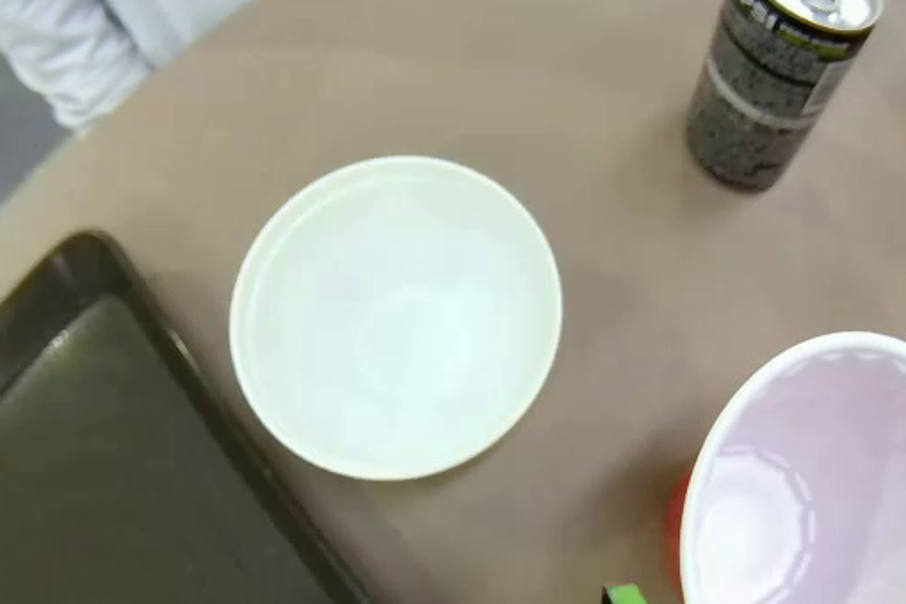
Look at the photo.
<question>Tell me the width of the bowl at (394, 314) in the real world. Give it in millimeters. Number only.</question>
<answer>112</answer>
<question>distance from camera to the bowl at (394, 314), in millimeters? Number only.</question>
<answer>251</answer>
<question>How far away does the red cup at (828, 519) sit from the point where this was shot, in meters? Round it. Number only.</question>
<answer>0.20</answer>
